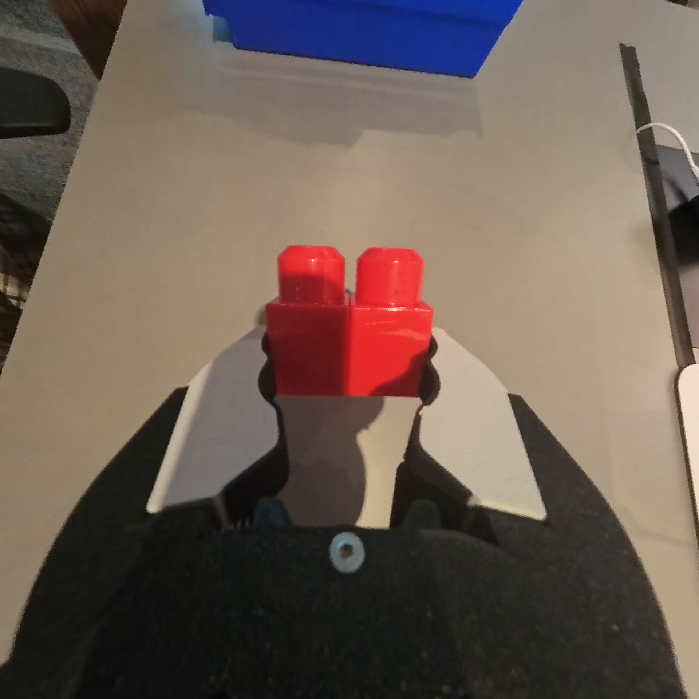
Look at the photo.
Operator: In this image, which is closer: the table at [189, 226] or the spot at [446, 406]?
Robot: I'd say the spot at [446, 406].
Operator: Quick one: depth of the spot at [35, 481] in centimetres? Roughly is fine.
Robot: The spot at [35, 481] sits about 20 cm away.
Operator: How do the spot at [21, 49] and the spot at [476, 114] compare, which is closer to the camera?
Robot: Should be the spot at [476, 114].
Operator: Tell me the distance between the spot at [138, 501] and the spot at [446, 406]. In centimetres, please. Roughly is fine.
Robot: Roughly 8 cm in a straight line.
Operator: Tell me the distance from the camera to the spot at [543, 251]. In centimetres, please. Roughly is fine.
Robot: 30 cm from the camera.
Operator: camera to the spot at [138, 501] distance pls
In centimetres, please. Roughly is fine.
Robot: I'd say 6 cm.
